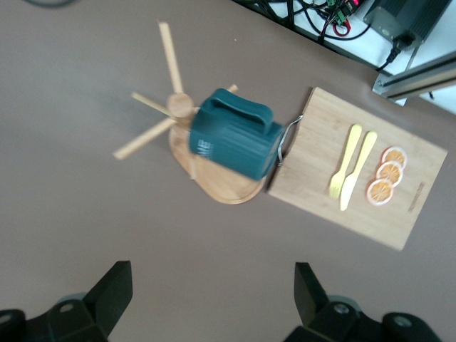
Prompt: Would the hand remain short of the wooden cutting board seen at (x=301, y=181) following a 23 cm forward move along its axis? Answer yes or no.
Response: Yes.

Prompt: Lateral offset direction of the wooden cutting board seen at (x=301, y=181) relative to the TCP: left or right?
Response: right

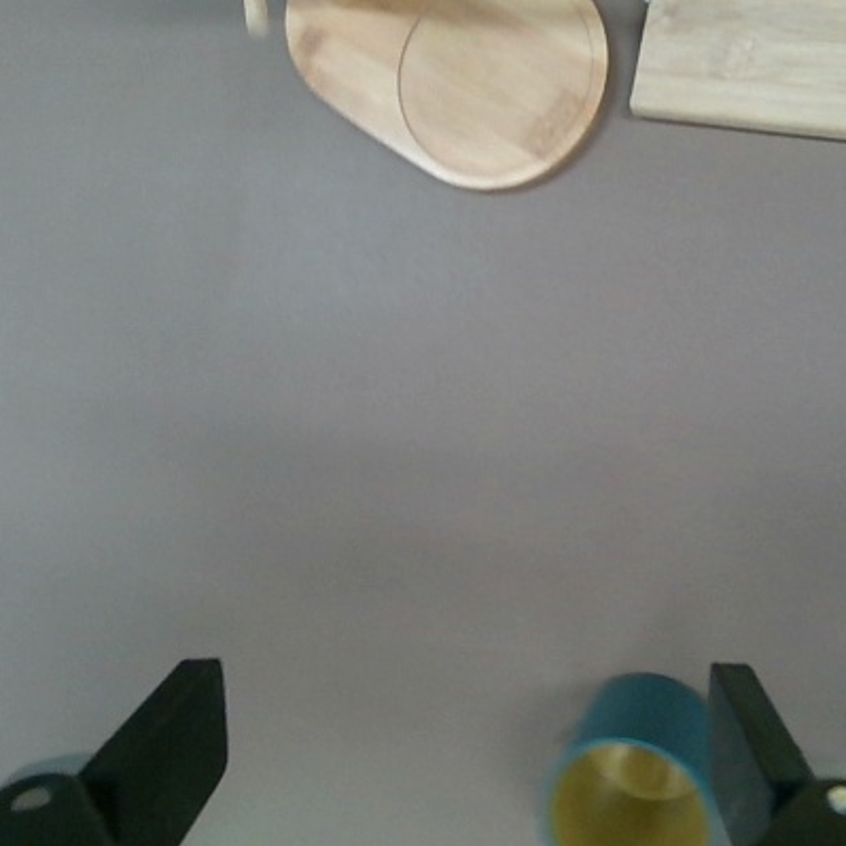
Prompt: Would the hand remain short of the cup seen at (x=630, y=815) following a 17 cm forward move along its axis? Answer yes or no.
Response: Yes.

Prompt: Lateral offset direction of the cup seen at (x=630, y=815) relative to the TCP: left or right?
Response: right

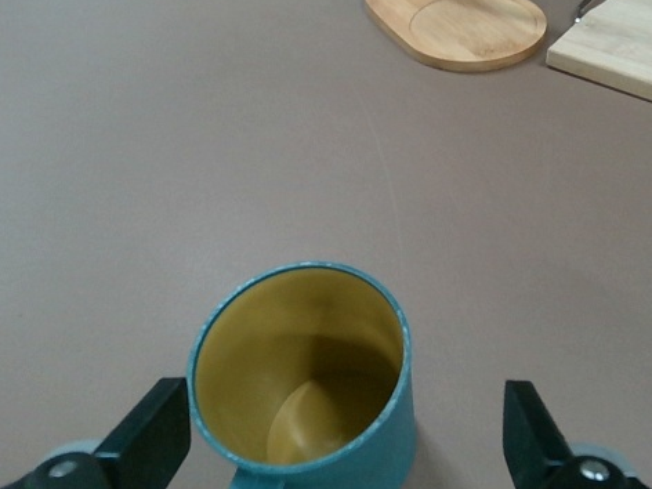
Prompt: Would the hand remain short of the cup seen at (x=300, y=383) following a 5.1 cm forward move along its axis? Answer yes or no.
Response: Yes.

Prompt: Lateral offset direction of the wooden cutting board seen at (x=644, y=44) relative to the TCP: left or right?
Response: right

